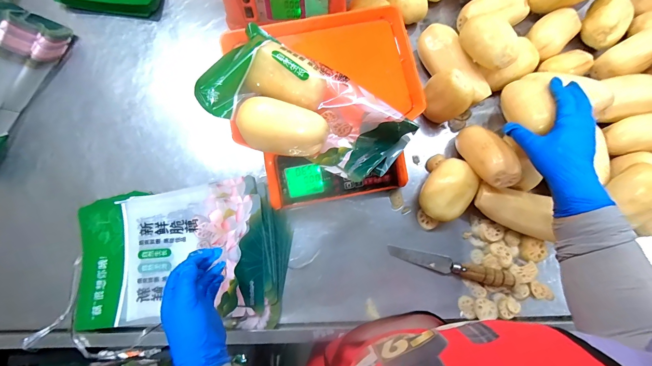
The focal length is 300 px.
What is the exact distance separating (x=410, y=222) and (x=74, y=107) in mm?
689

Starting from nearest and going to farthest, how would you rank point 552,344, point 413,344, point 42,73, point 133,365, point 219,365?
point 552,344 < point 413,344 < point 219,365 < point 133,365 < point 42,73

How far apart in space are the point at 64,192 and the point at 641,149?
1010mm

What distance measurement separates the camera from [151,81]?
602mm

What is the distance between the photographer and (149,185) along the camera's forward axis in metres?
0.550

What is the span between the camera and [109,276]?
496 millimetres

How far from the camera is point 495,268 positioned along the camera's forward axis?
1.649ft

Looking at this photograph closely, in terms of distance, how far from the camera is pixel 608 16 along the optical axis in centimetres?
54.8

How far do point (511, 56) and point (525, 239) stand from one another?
0.307 m

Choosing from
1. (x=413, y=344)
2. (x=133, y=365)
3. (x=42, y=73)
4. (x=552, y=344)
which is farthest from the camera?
(x=42, y=73)

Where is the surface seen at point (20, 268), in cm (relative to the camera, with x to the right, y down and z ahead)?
(-53.5, 15.1, 52.3)

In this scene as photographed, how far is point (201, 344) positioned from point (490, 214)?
458 mm

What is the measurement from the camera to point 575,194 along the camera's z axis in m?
0.369

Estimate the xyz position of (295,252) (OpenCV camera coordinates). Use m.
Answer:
(-0.053, 0.122, 0.521)

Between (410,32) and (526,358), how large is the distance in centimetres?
59.8

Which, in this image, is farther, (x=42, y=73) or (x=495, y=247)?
(x=42, y=73)

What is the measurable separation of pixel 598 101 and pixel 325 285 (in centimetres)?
52.6

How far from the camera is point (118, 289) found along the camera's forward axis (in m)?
0.494

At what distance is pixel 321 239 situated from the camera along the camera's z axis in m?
0.527

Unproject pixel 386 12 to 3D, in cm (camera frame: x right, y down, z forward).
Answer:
(9.7, -27.3, 47.6)

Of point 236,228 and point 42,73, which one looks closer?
point 236,228

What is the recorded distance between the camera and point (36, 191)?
55.1 centimetres

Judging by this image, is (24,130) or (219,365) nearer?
(219,365)
